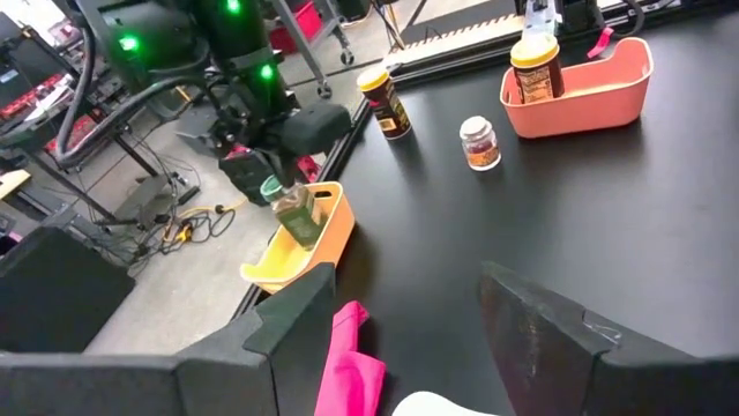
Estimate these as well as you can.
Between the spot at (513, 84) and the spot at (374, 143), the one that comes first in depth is the spot at (513, 84).
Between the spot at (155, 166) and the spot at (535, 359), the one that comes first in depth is the spot at (535, 359).
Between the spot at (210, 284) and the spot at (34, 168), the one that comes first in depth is the spot at (210, 284).
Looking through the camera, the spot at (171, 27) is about 28.7 cm away.
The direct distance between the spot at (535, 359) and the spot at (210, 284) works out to 221.7 cm.
